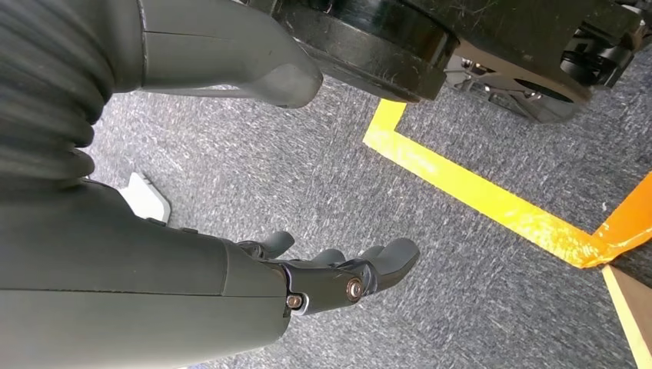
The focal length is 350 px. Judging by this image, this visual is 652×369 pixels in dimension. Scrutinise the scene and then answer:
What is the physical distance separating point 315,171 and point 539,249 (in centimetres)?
52.0

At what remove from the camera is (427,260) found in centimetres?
73.3

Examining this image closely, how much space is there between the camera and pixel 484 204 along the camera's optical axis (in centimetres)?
65.4

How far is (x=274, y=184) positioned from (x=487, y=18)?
855 mm

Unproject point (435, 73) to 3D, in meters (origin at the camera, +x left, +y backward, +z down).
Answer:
(-0.061, -0.188, -0.061)

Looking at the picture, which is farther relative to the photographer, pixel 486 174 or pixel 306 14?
pixel 486 174

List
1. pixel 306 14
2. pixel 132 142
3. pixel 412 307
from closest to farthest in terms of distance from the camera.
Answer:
1. pixel 306 14
2. pixel 412 307
3. pixel 132 142

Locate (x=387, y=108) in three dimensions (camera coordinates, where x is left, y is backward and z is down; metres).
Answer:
(-0.138, -0.757, -0.168)

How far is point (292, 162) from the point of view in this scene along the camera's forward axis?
938 mm

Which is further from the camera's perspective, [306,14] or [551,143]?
[551,143]

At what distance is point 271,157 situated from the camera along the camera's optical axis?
98.8 cm

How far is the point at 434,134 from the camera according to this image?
702mm

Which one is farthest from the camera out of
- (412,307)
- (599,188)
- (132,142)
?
(132,142)

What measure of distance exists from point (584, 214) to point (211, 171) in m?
1.02

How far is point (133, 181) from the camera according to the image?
1455 mm

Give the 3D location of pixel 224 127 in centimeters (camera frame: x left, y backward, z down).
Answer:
(32.2, -110.1, -18.0)

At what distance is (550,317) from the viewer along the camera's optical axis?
0.60m

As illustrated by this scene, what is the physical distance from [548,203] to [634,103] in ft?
0.62

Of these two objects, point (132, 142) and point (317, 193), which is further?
point (132, 142)

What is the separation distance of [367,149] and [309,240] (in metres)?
0.30

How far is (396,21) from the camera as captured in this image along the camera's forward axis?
164 mm

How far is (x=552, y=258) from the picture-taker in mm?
593

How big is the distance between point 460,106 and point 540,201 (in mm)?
224
